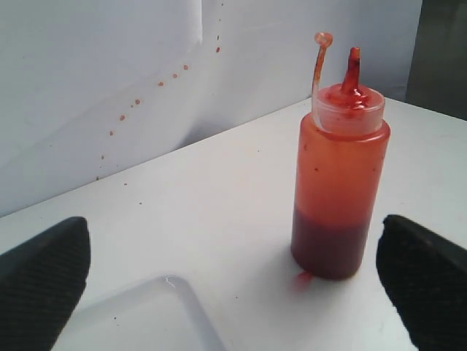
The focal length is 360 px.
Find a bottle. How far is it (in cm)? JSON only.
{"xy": [344, 133], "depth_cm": 27.1}
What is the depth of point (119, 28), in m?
0.406
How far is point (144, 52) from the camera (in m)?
0.439
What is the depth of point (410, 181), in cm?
46.1
